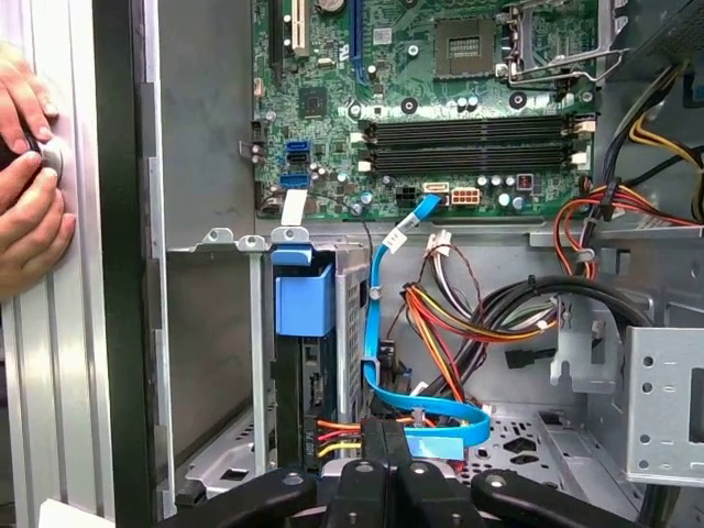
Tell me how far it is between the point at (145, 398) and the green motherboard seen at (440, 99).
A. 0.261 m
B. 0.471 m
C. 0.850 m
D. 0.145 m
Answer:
A.
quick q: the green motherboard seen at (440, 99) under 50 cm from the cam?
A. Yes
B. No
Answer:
A.
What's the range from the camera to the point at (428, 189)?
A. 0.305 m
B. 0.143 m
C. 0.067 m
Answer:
A.
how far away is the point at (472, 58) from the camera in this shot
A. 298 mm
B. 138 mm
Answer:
A.
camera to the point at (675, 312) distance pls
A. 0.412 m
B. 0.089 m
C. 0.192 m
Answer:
C.
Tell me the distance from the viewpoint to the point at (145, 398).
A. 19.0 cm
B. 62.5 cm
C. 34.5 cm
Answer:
A.
